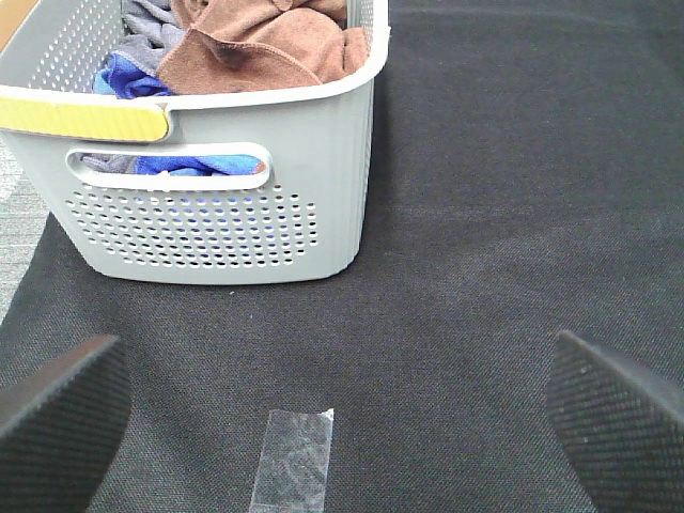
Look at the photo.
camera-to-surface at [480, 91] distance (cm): 60.1
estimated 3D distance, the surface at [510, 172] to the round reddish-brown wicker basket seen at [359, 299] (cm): No round reddish-brown wicker basket in this image.
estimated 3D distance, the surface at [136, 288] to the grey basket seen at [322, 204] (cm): 18.3
